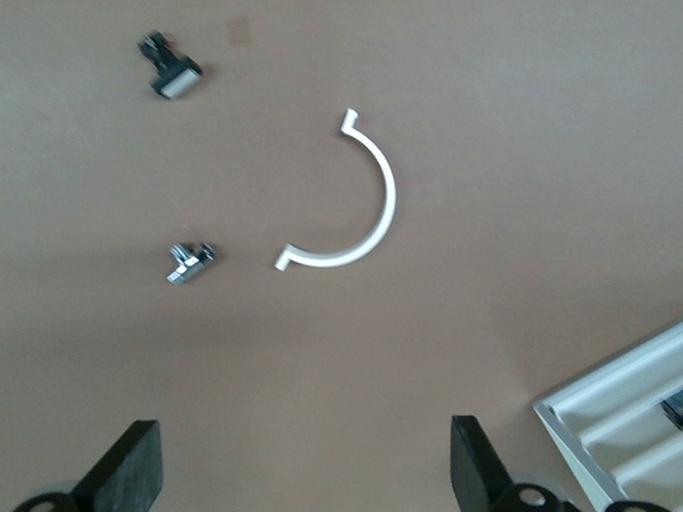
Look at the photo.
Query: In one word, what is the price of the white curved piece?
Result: Unknown
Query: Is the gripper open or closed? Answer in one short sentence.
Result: The gripper is open, with its two fingers apart.
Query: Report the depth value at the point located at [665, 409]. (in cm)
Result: Close to 52.2 cm.
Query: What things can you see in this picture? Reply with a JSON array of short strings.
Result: ["white curved piece", "small shiny metal piece", "black and silver piece", "light-coloured ridged tray", "black gripper fingers", "brown surface"]
